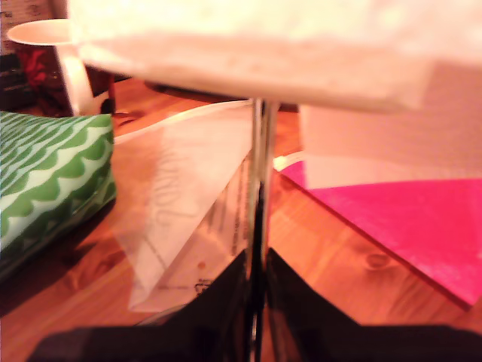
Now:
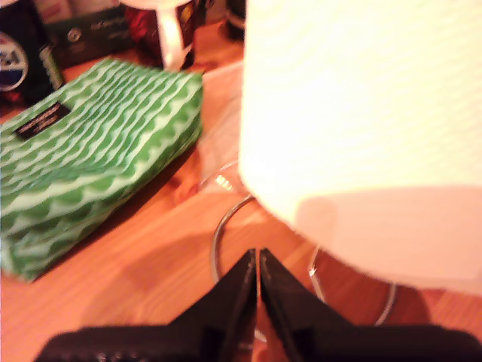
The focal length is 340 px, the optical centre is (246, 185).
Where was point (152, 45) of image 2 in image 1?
[55, 91]
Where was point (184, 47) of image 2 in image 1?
[96, 94]
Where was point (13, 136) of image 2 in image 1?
out of view
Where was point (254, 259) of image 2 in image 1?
on the gripper
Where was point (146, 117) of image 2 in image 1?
[20, 170]
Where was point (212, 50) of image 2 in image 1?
[137, 100]
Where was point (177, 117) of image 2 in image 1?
[67, 168]
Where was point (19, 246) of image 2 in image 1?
out of view
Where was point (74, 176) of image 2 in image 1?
out of view
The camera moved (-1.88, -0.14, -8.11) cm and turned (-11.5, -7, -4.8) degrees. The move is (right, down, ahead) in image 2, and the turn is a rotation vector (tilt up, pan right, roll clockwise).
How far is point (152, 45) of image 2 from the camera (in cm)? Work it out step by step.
Match in image 1: (55, 91)
Lens distortion: small
Corrected for the turn = (55, 91) rotated by (11.5, 7, 4.8) degrees = (105, 6)
Disparity in x = 105 - 152 = -47 px
Pixels from centre = 105 - 246 = -141 px
Depth = (focal length * move right - pixels from centre * move ahead) / disparity = (340 * (-1.88) - (-141) * (-8.11)) / (-47) = (-639.2 - 1143.51) / (-47) = -1782.71 / (-47) = 37.9 cm
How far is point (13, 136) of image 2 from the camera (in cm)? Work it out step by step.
Match in image 1: out of view, so can't triangulate
Estimated depth: about 30.4 cm
